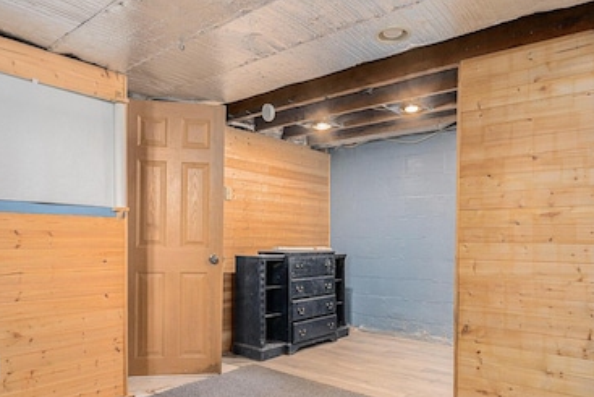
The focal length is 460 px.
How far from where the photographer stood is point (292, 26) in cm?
260

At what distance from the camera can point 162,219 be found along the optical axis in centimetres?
360

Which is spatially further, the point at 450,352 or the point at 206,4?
the point at 450,352

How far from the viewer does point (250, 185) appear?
4.75 m

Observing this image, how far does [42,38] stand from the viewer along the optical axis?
2701 millimetres

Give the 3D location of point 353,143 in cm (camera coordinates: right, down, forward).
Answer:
(68, -63, 541)

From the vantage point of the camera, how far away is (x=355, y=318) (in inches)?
209

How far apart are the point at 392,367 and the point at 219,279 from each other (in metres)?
1.61

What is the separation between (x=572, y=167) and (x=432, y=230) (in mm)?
2565

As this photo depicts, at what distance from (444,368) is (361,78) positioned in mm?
2389

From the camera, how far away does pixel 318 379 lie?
11.0 ft

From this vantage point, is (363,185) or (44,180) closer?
(44,180)

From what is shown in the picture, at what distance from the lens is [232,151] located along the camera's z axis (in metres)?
4.60

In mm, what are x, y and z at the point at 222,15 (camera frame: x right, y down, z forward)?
(-377, -932, 2468)

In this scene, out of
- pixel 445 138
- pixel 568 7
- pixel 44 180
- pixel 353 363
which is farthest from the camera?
pixel 445 138

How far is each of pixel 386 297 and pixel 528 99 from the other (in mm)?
3110

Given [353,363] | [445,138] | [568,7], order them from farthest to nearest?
1. [445,138]
2. [353,363]
3. [568,7]

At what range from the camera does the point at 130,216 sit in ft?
11.5

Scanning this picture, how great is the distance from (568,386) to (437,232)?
2.64m

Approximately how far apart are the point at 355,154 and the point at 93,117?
10.5 feet

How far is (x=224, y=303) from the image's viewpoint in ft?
14.4

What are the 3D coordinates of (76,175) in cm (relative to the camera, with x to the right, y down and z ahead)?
(-134, -13, 288)

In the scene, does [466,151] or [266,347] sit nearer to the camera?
[466,151]
